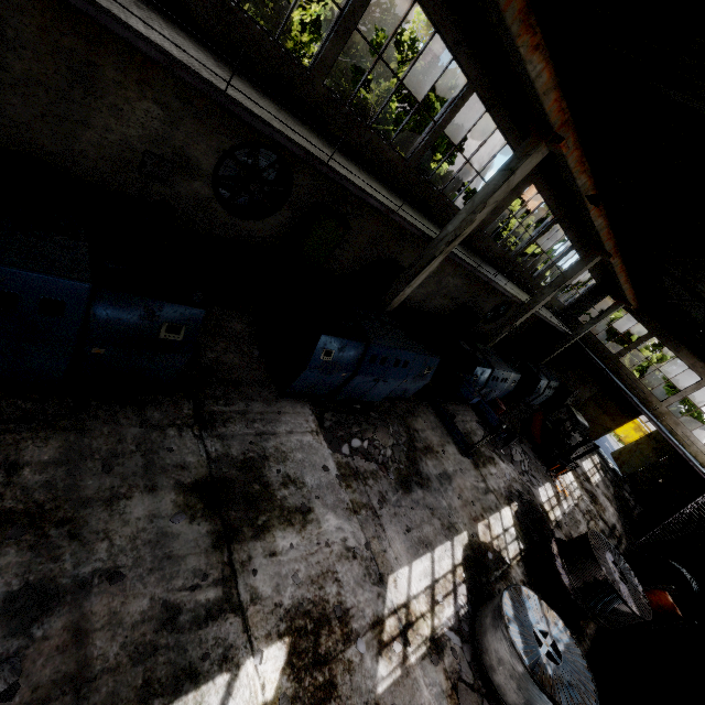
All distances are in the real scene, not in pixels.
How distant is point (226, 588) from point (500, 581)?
7.07 meters

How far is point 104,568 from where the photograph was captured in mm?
4152

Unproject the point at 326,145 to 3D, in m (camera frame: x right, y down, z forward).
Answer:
(-0.66, -5.24, 8.95)

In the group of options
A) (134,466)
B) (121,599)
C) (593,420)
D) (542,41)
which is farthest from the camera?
(593,420)

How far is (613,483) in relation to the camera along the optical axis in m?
22.0

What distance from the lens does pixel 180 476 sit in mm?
5402

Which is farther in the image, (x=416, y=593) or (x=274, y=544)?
(x=416, y=593)

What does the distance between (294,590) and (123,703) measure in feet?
7.57

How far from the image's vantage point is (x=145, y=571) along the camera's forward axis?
4.39 metres

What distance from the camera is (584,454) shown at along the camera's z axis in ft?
51.6

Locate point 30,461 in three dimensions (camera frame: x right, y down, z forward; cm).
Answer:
(-399, 134, 437)

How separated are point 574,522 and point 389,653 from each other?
11.9m

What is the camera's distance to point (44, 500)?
421 cm

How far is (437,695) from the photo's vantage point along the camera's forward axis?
18.9ft

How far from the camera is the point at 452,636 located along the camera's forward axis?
264 inches

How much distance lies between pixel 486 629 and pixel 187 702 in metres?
5.50

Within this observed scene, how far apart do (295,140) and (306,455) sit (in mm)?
6286

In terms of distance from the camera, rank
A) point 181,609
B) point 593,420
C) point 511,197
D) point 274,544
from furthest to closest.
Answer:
point 593,420 > point 511,197 > point 274,544 > point 181,609

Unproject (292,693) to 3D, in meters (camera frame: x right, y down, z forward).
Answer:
(-0.77, 4.39, 4.54)

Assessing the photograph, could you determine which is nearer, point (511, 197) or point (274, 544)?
point (274, 544)

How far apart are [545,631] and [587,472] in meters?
16.1

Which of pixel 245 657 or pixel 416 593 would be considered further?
pixel 416 593

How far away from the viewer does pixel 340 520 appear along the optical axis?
22.3 ft
